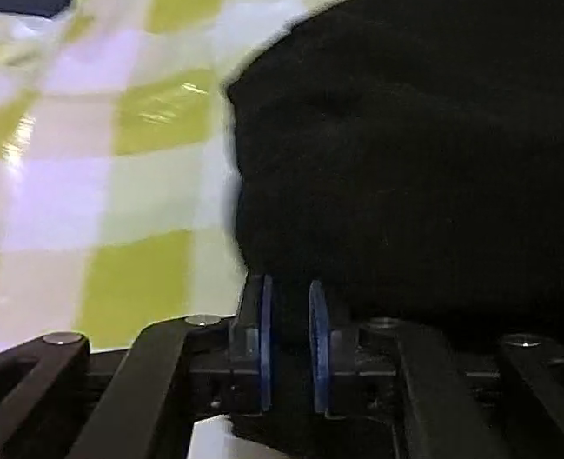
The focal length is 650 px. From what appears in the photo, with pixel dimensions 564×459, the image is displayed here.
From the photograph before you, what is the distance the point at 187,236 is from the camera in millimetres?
297

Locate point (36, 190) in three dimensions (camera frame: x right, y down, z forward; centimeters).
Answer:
(-13.4, -1.9, 33.6)

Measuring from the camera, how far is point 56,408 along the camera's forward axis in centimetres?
8.3

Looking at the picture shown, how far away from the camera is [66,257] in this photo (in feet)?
1.02

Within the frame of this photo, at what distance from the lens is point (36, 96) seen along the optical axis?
0.38m

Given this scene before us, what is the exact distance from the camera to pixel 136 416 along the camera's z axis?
0.253 ft

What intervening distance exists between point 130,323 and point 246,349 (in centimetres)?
18.1

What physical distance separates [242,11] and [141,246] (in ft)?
0.57

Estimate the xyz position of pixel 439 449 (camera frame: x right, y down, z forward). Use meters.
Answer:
(0.017, 0.025, 0.068)

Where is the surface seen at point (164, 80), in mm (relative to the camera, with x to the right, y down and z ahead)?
(-69, -86, 369)

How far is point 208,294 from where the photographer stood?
10.72 inches

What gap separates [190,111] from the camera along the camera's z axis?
1.128 ft

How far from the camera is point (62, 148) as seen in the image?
1.144ft

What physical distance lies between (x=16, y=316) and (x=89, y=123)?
124 mm

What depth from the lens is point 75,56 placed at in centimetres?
40.3
